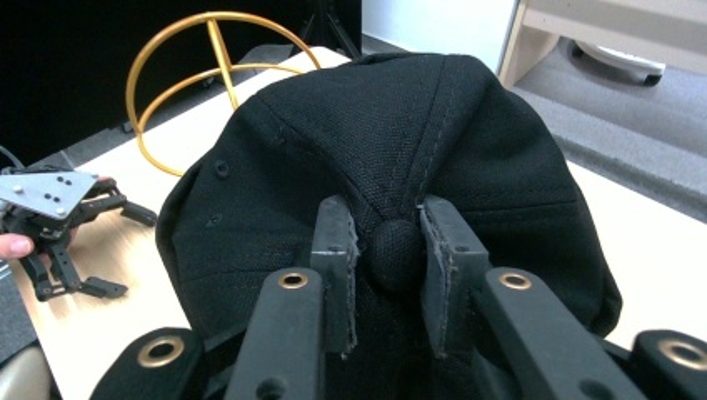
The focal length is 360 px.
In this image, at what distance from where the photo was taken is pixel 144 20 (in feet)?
4.288

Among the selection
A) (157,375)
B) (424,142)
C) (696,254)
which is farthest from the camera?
(696,254)

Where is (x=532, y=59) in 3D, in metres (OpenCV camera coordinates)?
(0.819, -0.640, 1.640)

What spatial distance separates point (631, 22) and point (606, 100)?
0.475 m

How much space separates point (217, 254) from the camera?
0.412 feet

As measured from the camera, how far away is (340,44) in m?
1.537

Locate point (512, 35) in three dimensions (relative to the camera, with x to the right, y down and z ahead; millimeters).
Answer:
(604, -620, 1362)

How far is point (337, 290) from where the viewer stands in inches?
3.05

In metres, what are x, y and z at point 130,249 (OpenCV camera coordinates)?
(-0.269, 0.060, 0.437)

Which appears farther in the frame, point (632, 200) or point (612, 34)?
point (612, 34)

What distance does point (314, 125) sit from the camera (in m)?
0.116

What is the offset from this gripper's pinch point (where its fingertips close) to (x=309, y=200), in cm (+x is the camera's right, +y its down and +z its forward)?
(-2.3, -0.6, 0.9)

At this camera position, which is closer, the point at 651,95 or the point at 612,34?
the point at 612,34

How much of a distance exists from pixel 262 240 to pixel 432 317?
0.063 metres

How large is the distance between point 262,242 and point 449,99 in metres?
0.079

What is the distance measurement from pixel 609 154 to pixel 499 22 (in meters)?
0.637

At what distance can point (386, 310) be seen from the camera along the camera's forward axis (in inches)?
3.75

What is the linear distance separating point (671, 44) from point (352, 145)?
1.428 meters

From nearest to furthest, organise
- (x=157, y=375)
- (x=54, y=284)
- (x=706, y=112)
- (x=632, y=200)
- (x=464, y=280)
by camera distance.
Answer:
(x=157, y=375) < (x=464, y=280) < (x=54, y=284) < (x=632, y=200) < (x=706, y=112)

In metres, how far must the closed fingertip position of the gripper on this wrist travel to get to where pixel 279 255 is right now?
0.035

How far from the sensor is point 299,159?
0.119 metres

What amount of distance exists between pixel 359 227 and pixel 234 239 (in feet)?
0.173

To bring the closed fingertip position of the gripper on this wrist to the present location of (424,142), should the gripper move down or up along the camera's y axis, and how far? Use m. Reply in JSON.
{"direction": "up", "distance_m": 0.024}

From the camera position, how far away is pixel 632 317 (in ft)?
1.152

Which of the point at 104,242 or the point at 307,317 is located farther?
the point at 104,242

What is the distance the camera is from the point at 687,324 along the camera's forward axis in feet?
1.131

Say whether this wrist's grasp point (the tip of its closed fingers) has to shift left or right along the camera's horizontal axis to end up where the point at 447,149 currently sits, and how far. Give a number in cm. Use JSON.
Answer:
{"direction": "right", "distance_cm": 2.1}
